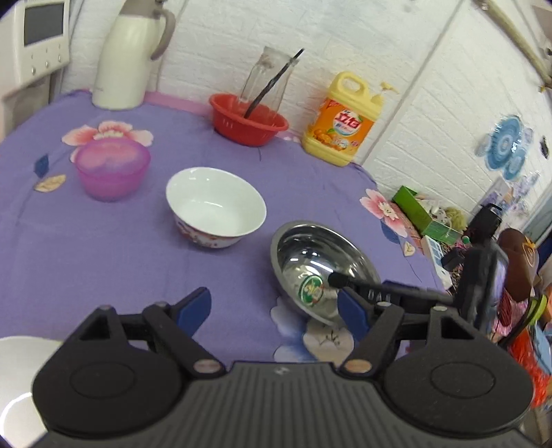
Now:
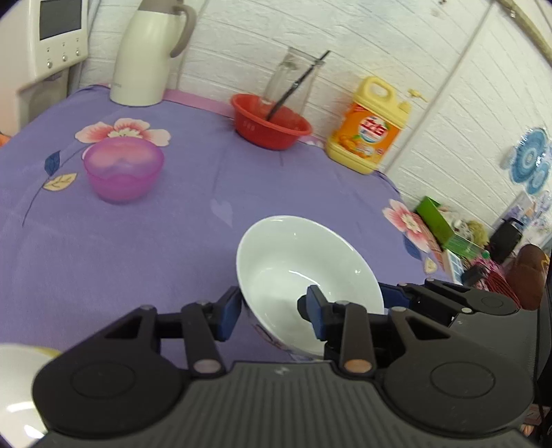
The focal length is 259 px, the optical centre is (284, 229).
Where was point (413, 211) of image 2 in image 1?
[390, 200]
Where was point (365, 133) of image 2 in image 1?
[340, 126]
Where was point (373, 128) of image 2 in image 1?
[347, 122]
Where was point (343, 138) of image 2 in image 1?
[318, 132]
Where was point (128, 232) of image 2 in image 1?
[120, 227]
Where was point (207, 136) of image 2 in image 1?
[188, 135]
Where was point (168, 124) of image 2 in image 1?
[150, 125]
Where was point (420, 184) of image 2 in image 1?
[396, 174]
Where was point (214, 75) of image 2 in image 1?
[192, 77]
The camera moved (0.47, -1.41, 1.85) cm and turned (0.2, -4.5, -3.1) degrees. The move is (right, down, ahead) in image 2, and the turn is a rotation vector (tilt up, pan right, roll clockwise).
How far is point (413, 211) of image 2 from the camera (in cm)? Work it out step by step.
Same point in image 1: (390, 200)
Lens distortion: too large to triangulate
Depth by eye ≈ 91.3 cm
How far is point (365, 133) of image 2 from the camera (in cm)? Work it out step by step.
Same point in image 1: (340, 126)
Lens distortion: too large to triangulate
Depth by eye ≈ 56.0 cm
